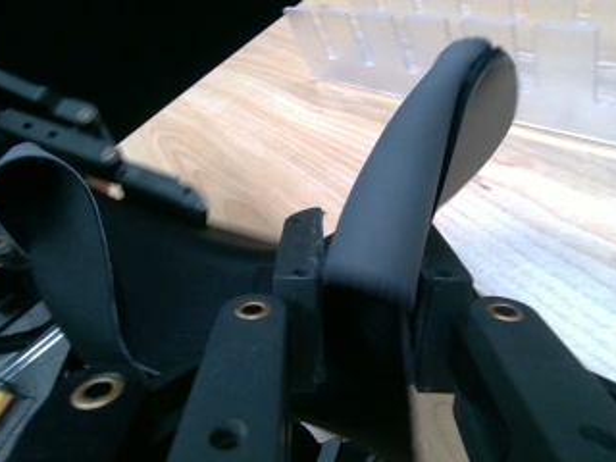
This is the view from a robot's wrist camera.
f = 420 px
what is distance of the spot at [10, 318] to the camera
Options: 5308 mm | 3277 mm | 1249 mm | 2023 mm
1249 mm
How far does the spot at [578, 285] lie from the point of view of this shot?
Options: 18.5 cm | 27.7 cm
18.5 cm
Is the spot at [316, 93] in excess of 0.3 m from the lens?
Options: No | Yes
Yes
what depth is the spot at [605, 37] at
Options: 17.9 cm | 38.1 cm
17.9 cm
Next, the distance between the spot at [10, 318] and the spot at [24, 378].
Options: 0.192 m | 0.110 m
0.192 m
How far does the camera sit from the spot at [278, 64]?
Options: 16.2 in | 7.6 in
16.2 in
